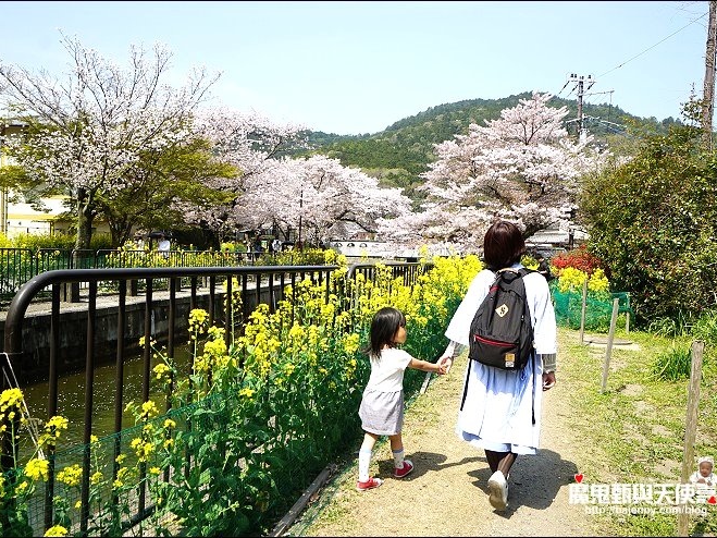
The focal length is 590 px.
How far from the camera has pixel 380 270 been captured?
6561mm

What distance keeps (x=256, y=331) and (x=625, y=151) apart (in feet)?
67.1

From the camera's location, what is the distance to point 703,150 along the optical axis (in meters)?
11.9

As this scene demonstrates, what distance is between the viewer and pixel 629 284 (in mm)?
12575

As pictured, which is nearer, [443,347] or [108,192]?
[443,347]

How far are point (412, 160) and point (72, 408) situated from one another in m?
69.1

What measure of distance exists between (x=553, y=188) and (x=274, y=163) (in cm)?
1645

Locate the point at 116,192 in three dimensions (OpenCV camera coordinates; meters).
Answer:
(-8.48, -2.69, 20.53)

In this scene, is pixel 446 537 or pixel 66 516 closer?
pixel 66 516

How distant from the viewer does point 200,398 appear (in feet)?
9.17

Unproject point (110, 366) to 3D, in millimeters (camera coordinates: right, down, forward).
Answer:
(-4553, 1787, 10733)

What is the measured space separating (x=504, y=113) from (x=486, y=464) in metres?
24.5

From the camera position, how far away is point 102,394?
862 cm

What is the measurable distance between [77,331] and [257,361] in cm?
938

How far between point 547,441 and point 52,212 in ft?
132

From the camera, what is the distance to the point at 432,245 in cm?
2525

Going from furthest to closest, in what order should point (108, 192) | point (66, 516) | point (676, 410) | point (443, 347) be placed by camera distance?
point (108, 192), point (443, 347), point (676, 410), point (66, 516)

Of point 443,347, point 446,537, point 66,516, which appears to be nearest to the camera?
point 66,516

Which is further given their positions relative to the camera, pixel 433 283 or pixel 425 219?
pixel 425 219

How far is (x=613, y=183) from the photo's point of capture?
14625 millimetres

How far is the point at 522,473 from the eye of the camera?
13.1ft

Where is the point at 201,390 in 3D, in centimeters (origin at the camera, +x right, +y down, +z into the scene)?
(-77, 60, 290)

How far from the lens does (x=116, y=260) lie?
15704 mm
